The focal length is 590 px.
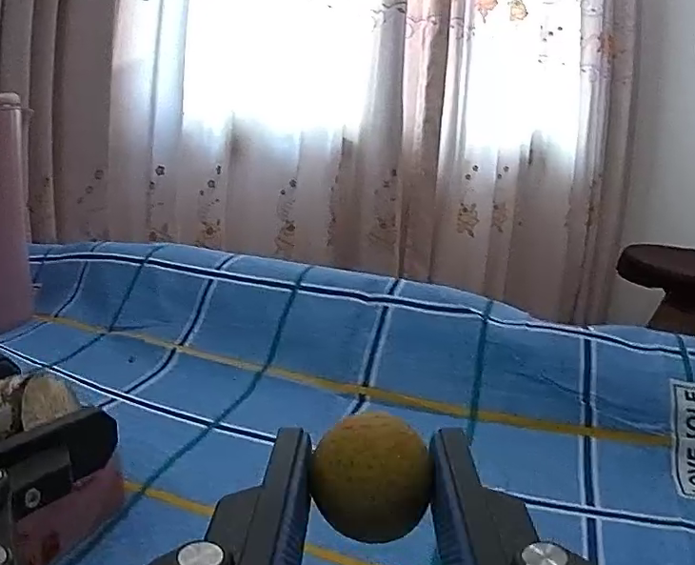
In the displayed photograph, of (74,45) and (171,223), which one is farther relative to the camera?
(171,223)

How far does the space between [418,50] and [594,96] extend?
3.193 feet

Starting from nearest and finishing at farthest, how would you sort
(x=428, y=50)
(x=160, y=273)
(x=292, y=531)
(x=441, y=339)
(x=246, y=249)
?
(x=292, y=531), (x=441, y=339), (x=160, y=273), (x=246, y=249), (x=428, y=50)

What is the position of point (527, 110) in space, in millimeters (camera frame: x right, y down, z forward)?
(618, -597, 1889)

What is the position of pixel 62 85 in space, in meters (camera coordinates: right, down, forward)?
(-0.554, -0.383, 0.992)

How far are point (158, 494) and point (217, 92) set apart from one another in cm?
107.1

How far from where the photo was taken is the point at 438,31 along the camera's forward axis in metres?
1.499

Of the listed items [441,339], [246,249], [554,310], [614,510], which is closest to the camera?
[614,510]

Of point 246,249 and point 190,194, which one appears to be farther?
point 246,249

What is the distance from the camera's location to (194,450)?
1.065ft

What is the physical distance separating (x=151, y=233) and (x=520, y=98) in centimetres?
129.0

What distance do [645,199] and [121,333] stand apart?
2.392 meters

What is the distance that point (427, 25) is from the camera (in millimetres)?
1455

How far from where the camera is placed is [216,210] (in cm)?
127.9

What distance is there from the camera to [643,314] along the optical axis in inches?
87.85

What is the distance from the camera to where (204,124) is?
1.200 m

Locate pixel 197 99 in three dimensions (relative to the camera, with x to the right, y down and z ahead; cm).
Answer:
(-31.8, -38.6, 116.7)

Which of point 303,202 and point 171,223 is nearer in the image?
point 171,223

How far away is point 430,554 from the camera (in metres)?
0.252

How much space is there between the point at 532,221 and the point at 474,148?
0.475m

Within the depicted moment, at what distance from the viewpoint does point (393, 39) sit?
136.9cm

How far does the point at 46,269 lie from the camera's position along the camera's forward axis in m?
0.561

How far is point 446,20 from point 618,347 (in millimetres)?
1363
